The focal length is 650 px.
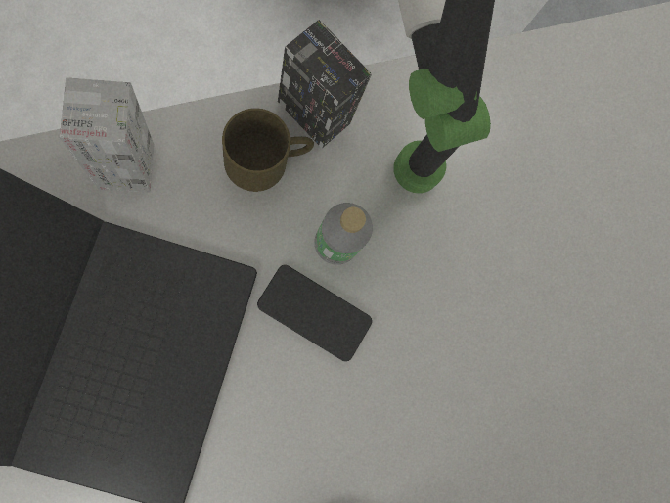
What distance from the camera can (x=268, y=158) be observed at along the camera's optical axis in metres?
0.95

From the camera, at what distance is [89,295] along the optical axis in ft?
2.87

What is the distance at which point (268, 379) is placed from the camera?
899mm

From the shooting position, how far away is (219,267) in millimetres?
907

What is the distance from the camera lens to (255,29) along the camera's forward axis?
188.4 centimetres

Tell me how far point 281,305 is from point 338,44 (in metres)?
0.36

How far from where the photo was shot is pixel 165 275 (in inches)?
35.16

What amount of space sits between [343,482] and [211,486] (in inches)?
6.98

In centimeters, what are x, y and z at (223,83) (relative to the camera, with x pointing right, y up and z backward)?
(-31.5, 47.4, -183.9)

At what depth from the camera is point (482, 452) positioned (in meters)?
0.92

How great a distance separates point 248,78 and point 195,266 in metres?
1.08

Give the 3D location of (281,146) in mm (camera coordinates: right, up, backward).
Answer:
(-79, 153, -951)

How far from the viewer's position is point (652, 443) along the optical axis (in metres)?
0.96

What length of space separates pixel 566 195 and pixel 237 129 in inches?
20.19

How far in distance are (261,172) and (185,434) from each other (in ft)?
1.18

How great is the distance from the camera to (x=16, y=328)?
0.80m

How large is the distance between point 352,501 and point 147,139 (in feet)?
1.84

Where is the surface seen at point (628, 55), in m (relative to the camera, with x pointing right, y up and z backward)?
(0.481, 0.321, -1.078)
